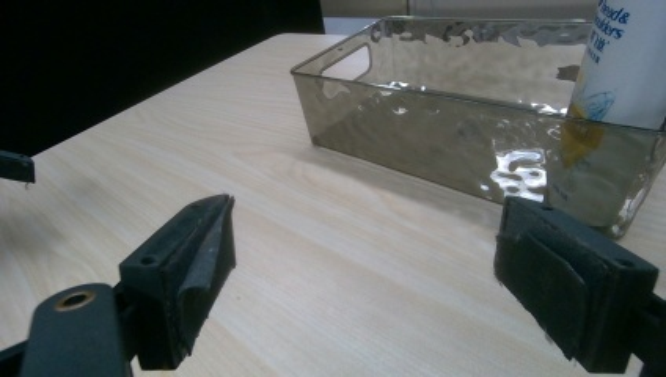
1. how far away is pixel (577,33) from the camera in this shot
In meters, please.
0.284 m
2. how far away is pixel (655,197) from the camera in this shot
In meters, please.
0.222 m
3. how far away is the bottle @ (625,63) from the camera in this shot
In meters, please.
0.151 m
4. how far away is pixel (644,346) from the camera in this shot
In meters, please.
0.061 m
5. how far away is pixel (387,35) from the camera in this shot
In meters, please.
0.380 m
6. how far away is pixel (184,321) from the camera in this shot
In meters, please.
0.068 m
